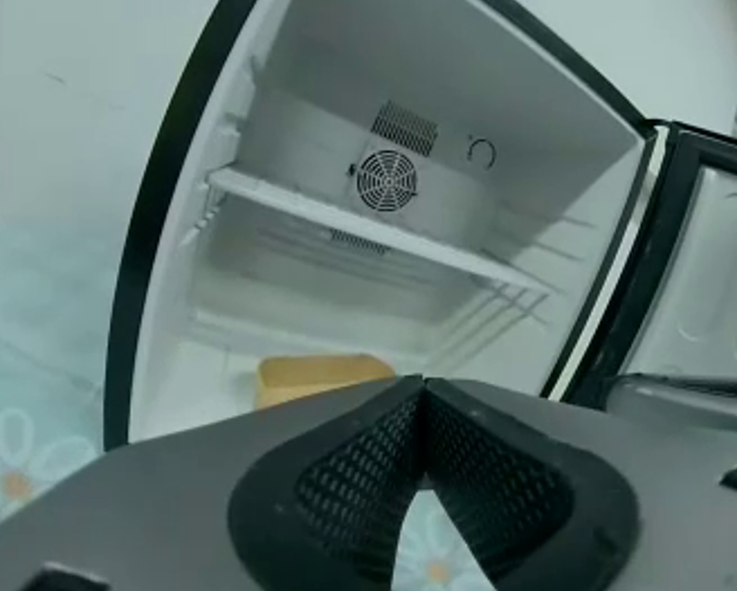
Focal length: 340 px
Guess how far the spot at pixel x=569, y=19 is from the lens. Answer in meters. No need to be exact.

0.60

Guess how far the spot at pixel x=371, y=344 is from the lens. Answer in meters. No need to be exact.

0.52

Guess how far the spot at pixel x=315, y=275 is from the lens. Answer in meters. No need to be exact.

0.45

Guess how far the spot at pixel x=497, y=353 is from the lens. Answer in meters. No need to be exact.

0.41

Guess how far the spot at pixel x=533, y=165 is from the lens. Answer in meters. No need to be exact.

0.40

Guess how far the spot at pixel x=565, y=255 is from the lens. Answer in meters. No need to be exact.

0.34

